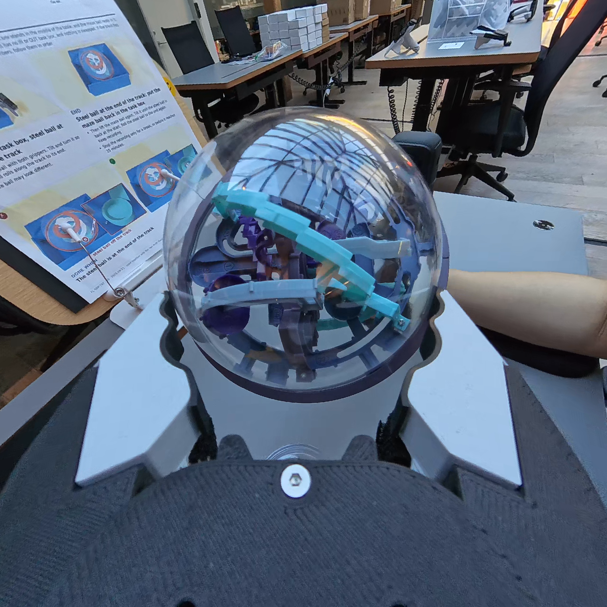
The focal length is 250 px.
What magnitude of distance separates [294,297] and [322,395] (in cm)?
5.4

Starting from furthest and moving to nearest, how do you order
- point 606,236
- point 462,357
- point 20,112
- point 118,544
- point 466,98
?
point 466,98, point 606,236, point 20,112, point 462,357, point 118,544

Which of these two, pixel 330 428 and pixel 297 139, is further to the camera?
pixel 330 428

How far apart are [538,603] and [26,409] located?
1.976 feet

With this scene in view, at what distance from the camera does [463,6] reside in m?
1.297

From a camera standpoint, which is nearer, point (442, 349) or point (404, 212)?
point (442, 349)

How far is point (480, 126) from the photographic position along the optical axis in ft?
4.945

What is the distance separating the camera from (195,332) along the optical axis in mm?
122

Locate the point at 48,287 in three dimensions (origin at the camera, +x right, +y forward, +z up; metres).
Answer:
(-0.294, 0.293, 0.019)

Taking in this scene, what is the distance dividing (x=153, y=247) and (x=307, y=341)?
13.68 inches

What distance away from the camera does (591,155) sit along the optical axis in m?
2.047

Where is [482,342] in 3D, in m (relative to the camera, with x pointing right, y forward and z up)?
(0.062, 0.088, -0.014)

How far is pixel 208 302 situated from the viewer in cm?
11.1

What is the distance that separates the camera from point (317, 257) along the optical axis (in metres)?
0.103

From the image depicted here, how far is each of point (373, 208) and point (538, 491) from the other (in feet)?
0.335

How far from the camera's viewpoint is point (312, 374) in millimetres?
122

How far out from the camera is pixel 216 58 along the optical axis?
13.906 ft

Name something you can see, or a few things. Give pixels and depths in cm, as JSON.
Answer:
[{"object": "wooden stand", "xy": [95, 314], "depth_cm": 33.0}, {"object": "maze ball", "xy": [302, 249], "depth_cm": 10.4}, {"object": "grey table", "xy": [512, 236], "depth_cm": 51.6}]
